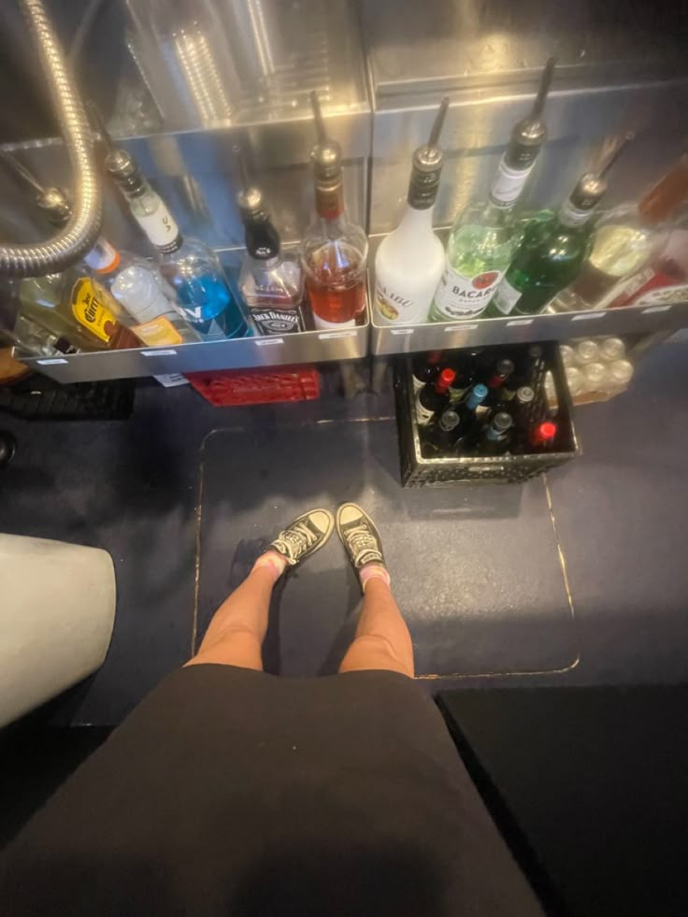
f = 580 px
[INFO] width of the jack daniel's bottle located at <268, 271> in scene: 81mm
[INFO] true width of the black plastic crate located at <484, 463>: 349mm
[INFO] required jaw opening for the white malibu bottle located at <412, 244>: 74mm
